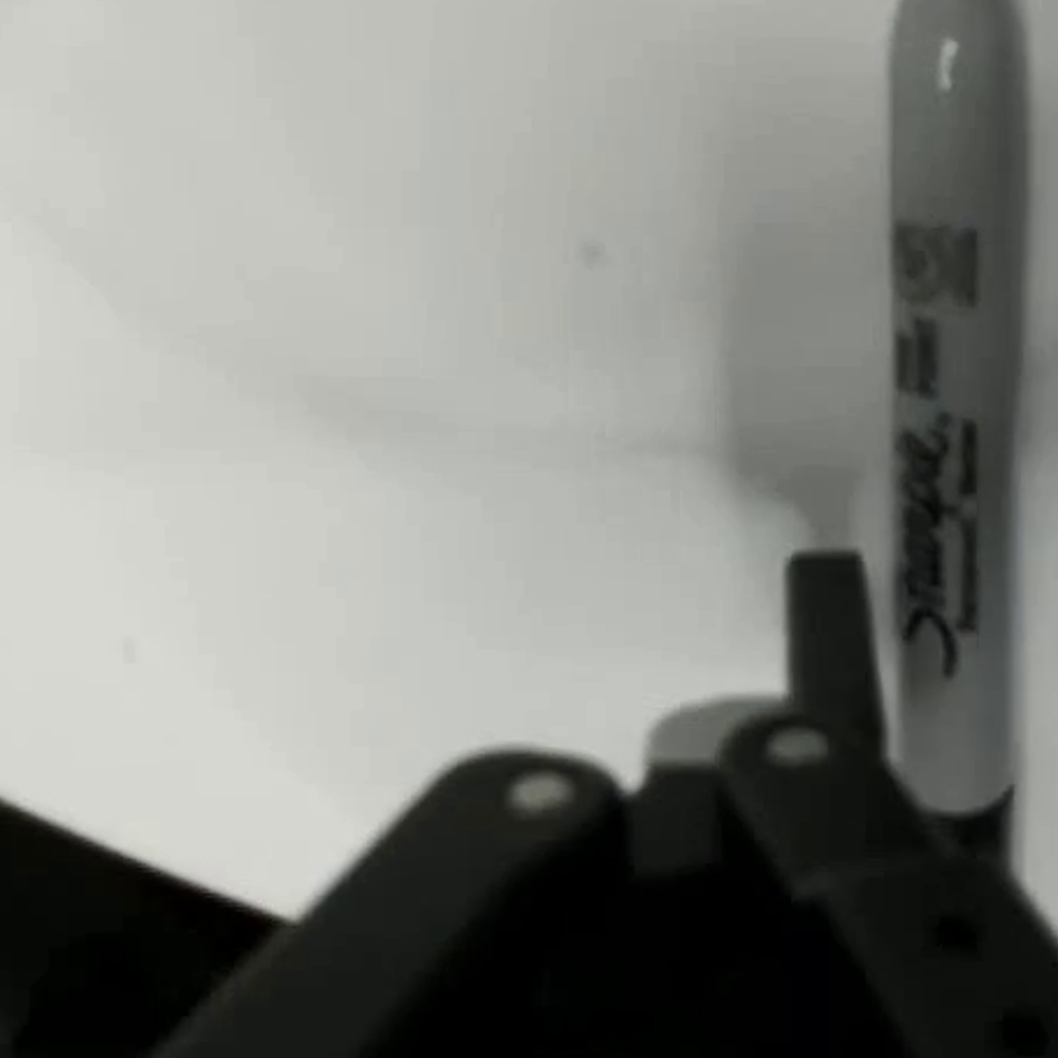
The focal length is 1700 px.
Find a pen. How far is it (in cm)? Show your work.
Location: (961, 377)
Opposite edges: (892, 379), (1022, 381)
Size in pixels = √((1022 - 892)² + (381 - 379)²) = 130 px
Physical size ≈ 1.2 cm
Depth = focal length × physical size / size in pixels = 1700 × 1.2 / 130 = 15.7 cm
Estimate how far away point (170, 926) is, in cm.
130.0
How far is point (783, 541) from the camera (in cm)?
17.6
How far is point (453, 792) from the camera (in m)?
0.118
